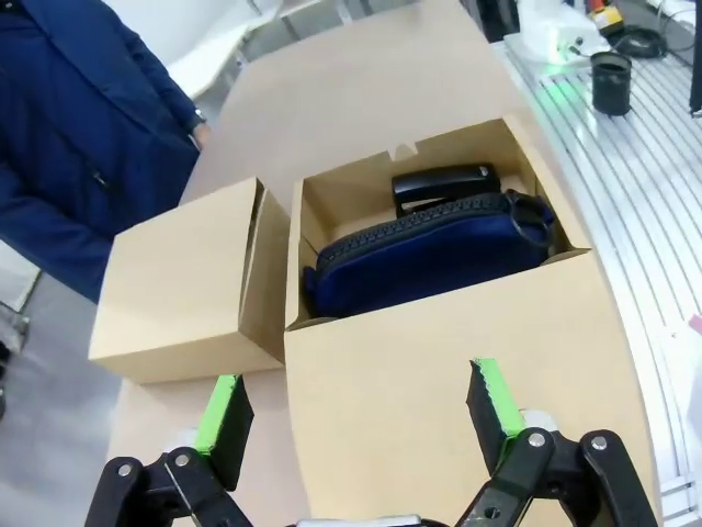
Compute the depth of the open brown cardboard box at 440,340 in camera coordinates.
A) 14.8 cm
B) 26.3 cm
B
Please tell me the depth of the navy zip pouch at 428,250 as seen from the camera.
A) 29.4 cm
B) 56.2 cm
A
Does the camera see pixel 274,60 at a greater distance than pixel 666,219?
A) Yes
B) No
A
Under 50 cm from the camera, pixel 486,266?
A) Yes
B) No
A
Estimate depth: pixel 133,482.
A) 8.1 cm
B) 14.9 cm
C) 27.2 cm
D) 4.4 cm
A
Straight-line distance, the navy zip pouch at 428,250 to the open brown cardboard box at 440,340?
A) 7.0 cm
B) 14.9 cm
A
